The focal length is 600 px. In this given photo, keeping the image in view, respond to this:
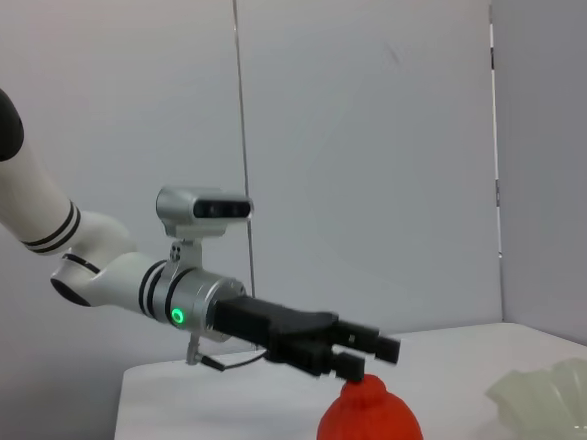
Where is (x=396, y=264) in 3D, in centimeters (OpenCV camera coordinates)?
(16.0, 6.9, 94.0)

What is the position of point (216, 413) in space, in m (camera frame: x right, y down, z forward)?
(-0.080, 0.202, 0.633)

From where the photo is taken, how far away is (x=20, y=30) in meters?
0.77

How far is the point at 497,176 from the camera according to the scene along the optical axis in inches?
38.29

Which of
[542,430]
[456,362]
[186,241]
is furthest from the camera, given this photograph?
[456,362]

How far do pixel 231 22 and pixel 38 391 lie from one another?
562 mm

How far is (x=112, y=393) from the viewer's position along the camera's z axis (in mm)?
833

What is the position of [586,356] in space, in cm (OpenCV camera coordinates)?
(37.3, 17.4, 78.1)

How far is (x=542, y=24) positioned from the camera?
0.85 metres

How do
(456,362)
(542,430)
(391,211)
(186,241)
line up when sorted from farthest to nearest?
(391,211)
(456,362)
(186,241)
(542,430)

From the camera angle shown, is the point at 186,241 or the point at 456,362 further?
the point at 456,362

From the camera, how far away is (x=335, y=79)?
0.89 metres

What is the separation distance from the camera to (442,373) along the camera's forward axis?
73.5cm

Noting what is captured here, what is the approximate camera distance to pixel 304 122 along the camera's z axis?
34.72 inches

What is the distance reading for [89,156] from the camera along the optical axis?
0.81 metres

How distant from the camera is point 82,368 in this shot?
82.1 cm

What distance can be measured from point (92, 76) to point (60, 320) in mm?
326

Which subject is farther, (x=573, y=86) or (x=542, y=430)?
(x=573, y=86)

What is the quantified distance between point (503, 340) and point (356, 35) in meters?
0.49

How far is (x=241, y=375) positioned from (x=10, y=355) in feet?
1.01

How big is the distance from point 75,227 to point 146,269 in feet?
0.27

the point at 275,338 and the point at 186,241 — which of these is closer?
the point at 275,338

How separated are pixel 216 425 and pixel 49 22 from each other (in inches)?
21.46
